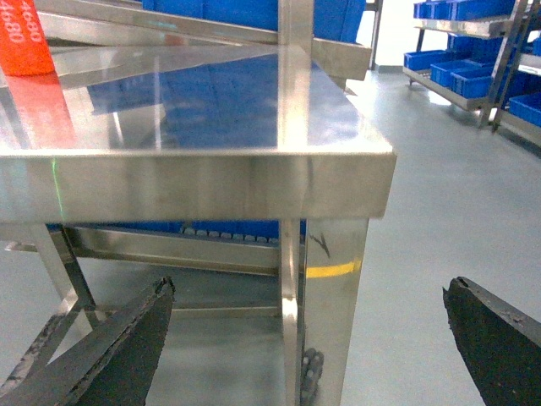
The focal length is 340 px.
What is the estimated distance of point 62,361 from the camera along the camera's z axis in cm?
6.9

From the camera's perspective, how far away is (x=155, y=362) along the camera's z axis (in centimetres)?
9.3

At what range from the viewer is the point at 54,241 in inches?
31.41

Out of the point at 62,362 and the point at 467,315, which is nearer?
the point at 62,362

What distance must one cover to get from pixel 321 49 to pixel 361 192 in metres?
0.60

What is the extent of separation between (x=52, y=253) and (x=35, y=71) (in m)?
0.56

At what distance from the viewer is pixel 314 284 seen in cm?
23.5

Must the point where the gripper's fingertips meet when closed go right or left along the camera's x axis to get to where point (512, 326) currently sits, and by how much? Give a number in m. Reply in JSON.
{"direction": "right", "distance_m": 0.044}

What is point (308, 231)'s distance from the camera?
22.1 cm

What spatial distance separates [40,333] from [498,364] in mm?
959

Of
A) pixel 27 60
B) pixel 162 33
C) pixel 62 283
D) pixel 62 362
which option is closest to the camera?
pixel 62 362

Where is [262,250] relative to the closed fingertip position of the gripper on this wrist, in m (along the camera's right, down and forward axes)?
(-0.047, 0.093, 0.870)

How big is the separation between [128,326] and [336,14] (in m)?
0.77

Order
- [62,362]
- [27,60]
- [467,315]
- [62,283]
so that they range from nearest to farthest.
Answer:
[62,362] < [467,315] < [27,60] < [62,283]

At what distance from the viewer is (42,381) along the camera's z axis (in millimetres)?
64

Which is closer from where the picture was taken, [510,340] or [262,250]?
[510,340]

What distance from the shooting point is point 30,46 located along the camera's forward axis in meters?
0.37

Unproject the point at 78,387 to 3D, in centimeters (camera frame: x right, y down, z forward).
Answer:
(-3.7, 3.3, 6.3)

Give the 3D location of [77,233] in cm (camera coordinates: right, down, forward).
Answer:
(-54.7, 6.5, 92.8)

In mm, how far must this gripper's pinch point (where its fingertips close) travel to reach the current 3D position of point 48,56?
443

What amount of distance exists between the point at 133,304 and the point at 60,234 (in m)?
0.89

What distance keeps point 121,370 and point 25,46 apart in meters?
0.43

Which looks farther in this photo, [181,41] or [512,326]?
[181,41]

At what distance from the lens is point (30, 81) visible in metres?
0.36

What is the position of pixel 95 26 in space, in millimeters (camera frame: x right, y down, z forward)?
(-344, -352, 643)

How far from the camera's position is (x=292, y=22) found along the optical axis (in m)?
0.59

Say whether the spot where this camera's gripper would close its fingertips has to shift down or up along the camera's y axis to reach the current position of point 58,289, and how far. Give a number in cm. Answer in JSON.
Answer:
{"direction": "down", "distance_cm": 18.3}
